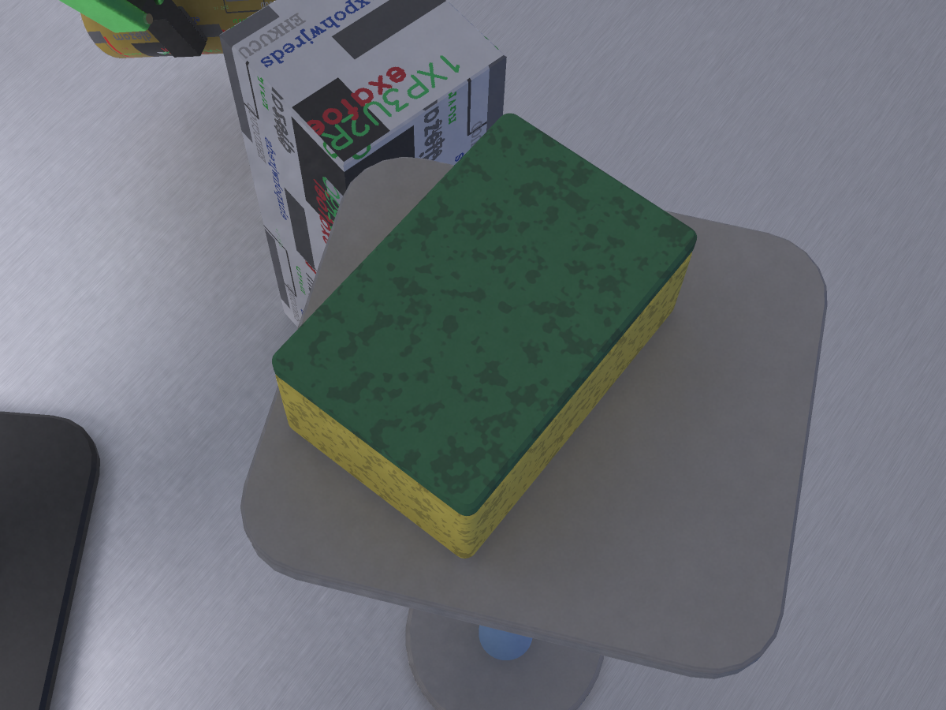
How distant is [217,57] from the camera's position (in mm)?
716

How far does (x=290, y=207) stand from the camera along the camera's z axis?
20.54 inches

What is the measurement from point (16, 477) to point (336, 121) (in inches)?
10.24

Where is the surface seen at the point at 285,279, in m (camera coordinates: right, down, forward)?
(-0.086, -0.035, 0.603)

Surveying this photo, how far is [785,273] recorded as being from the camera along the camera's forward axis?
0.359 m

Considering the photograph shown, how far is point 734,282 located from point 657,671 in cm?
26.9

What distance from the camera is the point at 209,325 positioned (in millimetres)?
644

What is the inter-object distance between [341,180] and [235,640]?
233mm

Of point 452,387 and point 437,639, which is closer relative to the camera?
point 452,387

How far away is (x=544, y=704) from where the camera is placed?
0.559m

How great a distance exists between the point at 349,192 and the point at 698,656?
0.157 metres

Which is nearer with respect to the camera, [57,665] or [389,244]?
[389,244]

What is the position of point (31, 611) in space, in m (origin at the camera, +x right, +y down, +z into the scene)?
(-0.192, 0.111, 0.571)

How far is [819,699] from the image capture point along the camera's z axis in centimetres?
57.1

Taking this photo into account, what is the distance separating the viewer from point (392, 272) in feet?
1.025

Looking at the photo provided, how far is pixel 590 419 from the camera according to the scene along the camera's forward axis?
1.111 feet
